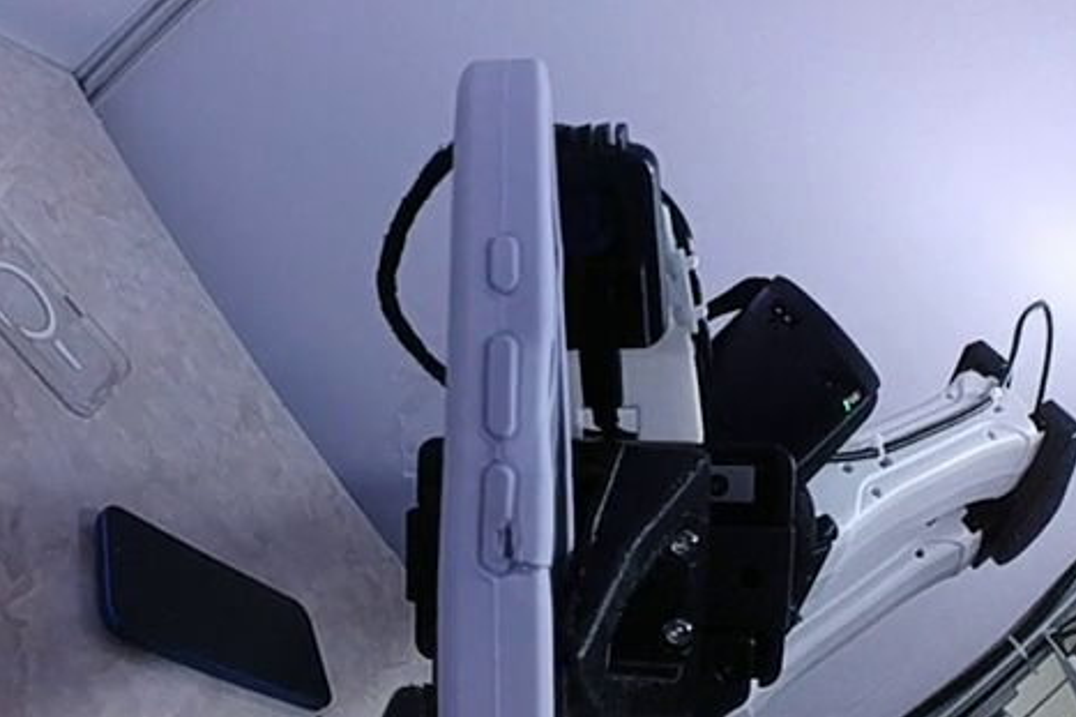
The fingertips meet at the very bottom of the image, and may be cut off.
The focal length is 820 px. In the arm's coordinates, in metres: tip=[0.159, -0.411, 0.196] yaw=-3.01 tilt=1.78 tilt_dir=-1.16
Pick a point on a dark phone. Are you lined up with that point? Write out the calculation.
Dark phone: at (176, 600)
Going straight down, the gripper lands: below the image
Gap right in the image ≈ -0.007 m
Gap up in the image ≈ 0.234 m
Image right, in the arm's axes = (cos(yaw), sin(yaw)) = (cos(-3.01), sin(-3.01)) = (-0.991, -0.131)
Image up, in the arm's axes = (-sin(yaw), cos(yaw)) = (0.131, -0.991)
Move = gap right × image right + gap up × image up = -0.007 × (-0.991, -0.131) + 0.234 × (0.131, -0.991) = (0.038, -0.231) m
Goal = tip + move = (0.159, -0.411) + (0.038, -0.231) = (0.197, -0.642) m
Distance to move = √(0.038² + (-0.231)²) = 0.234 m
Lined up (within 0.02 m)? 0.234 ≥ 0.02, so no
